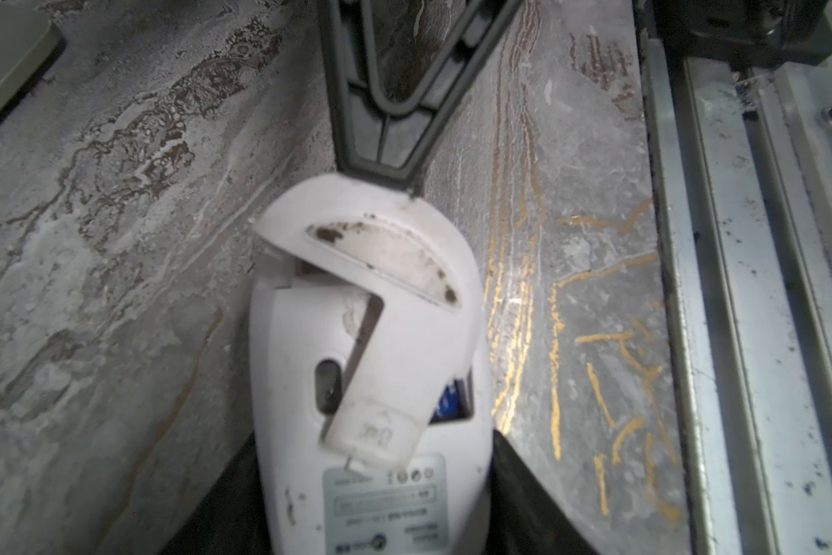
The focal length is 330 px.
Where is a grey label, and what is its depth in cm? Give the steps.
Position in the image: (385, 512)
Edges: (325, 518), (446, 502)
Span in pixels = √((446 − 325)² + (518 − 502)²) = 122 px
Physical span ≈ 2.7 cm
Depth = focal length × physical span / span in pixels = 330 × 2.7 / 122 = 7.3 cm
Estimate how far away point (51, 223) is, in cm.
12.4
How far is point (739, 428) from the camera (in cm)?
10.4
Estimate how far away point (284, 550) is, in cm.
7.0
